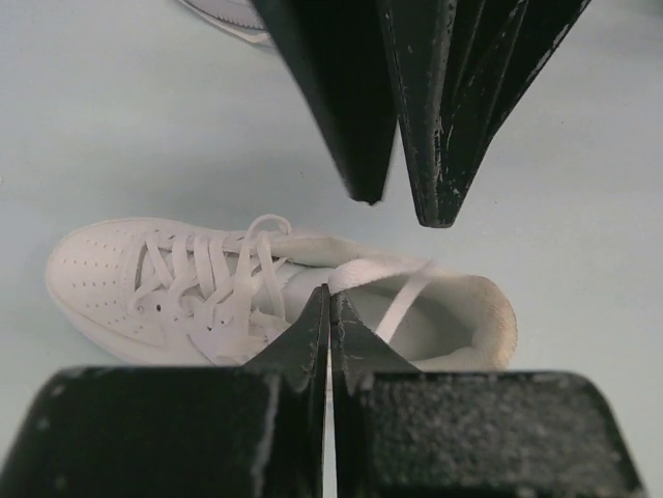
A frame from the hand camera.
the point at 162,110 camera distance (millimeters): 341
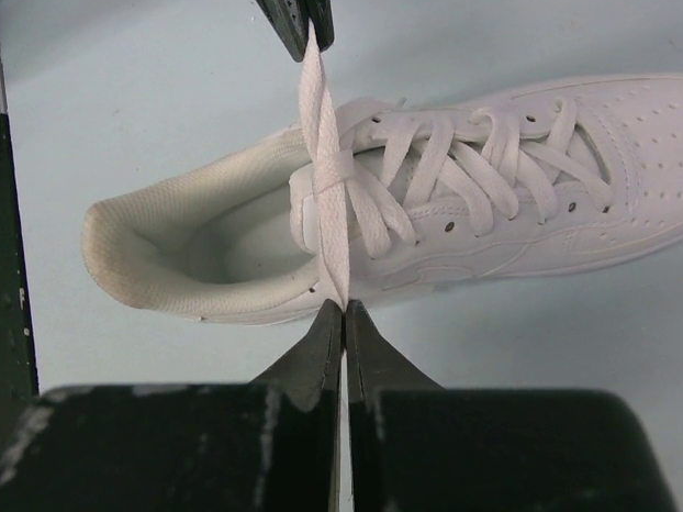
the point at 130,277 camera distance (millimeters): 162
